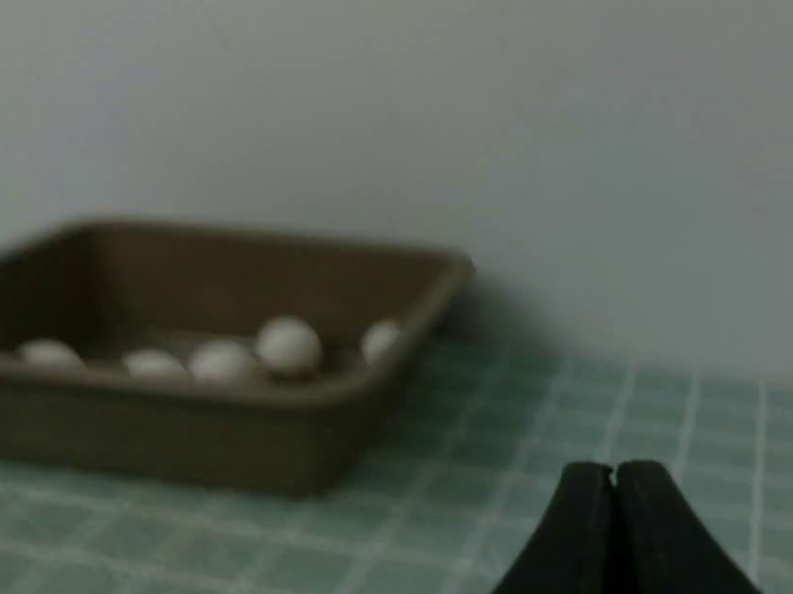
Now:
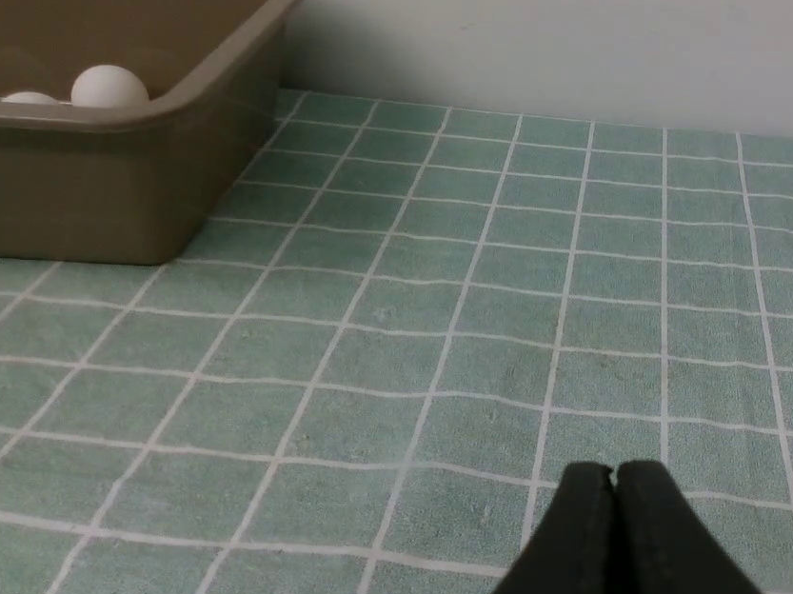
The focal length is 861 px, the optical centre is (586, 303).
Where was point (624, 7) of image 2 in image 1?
[727, 278]
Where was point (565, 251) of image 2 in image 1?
hidden
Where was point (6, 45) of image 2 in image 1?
[209, 292]
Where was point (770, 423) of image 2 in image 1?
out of view
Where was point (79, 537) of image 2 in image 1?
out of view
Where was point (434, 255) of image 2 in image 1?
hidden
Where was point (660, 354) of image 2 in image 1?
out of view
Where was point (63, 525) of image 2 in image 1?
out of view
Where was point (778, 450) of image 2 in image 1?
out of view
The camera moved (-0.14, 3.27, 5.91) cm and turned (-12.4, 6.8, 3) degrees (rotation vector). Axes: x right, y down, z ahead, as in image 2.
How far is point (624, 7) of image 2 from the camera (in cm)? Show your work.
Same point in image 1: (727, 278)
Lens distortion: small
With the camera's turn undone = (727, 278) rotated by (12.4, -6.8, -3) degrees = (620, 84)
Disparity in y = 84 - 7 = 77 px
Pixels from centre = 84 - 303 = -219 px
Depth = (focal length × move down - pixels from centre × move ahead) / disparity = (861 × 3.27 - (-219) × 5.91) / 77 = (2815.47 - (-1294.29)) / 77 = 4109.76 / 77 = 53.4 cm
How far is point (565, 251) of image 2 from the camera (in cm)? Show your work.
Same point in image 1: hidden, so can't triangulate
Estimated depth ≈ 44.6 cm
